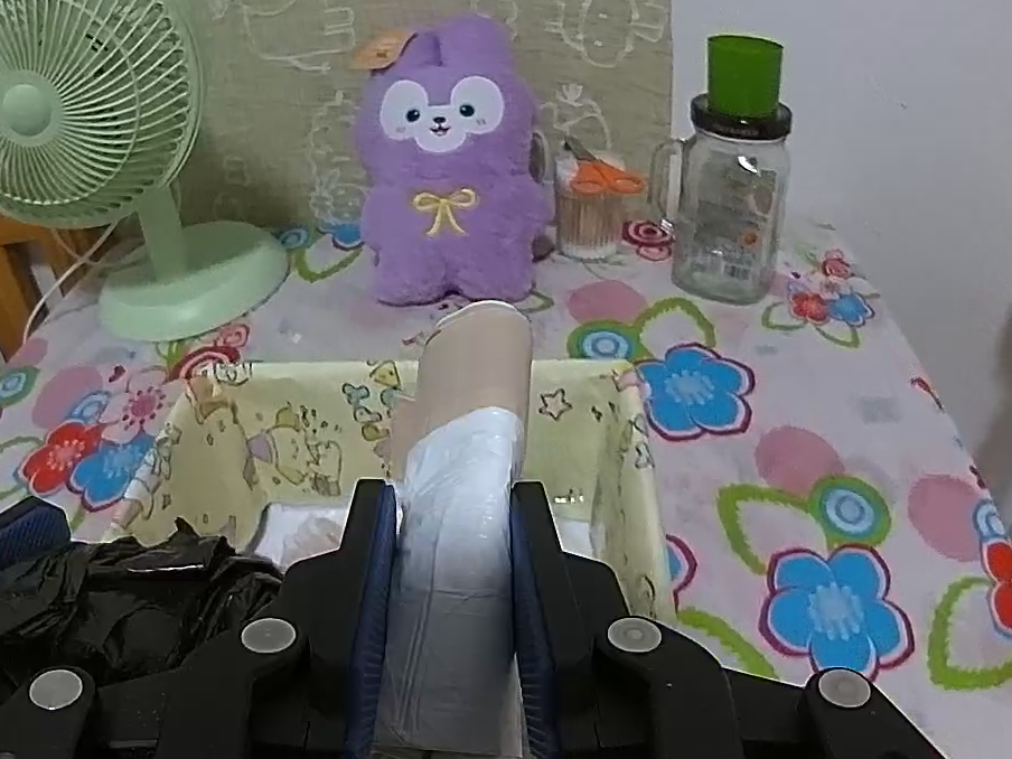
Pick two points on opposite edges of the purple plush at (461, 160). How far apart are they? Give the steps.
Real size ≈ 12.1 cm
Edge pixels: (366, 168), (528, 155)
Size in pixels = √((528 - 366)² + (168 - 155)²) = 163 px
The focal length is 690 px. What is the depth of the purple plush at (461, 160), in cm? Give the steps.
Depth = focal length × real size / size in pixels = 690 × 12.1 / 163 = 51.2 cm
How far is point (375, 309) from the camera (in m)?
0.521
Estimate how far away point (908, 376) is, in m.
0.392
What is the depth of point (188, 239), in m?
0.603
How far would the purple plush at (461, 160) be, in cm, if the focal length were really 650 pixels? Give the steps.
Depth = focal length × real size / size in pixels = 650 × 12.1 / 163 = 48.3 cm
